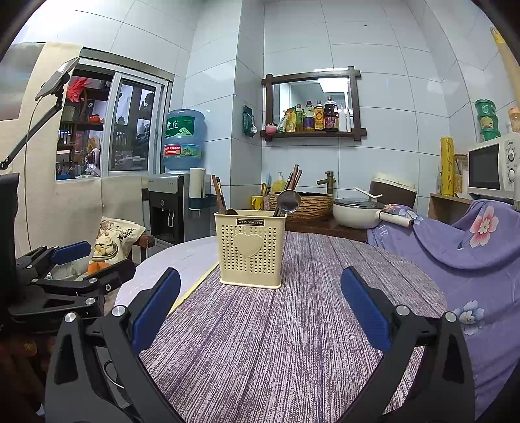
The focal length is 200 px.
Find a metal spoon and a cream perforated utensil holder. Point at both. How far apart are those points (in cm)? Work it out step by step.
Metal spoon: at (288, 201), depth ≈ 39.0 cm
Cream perforated utensil holder: at (250, 238), depth ≈ 38.6 cm
Offset across the image ≈ 10.3 cm
Depth offset = 39.0 − 38.6 = 0.4 cm
Distance = √(offset across the image² + depth offset²) = √(10.3² + 0.4²) = 10.3 cm
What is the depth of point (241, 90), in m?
1.19
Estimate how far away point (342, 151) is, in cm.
125.0
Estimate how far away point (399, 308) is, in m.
0.07
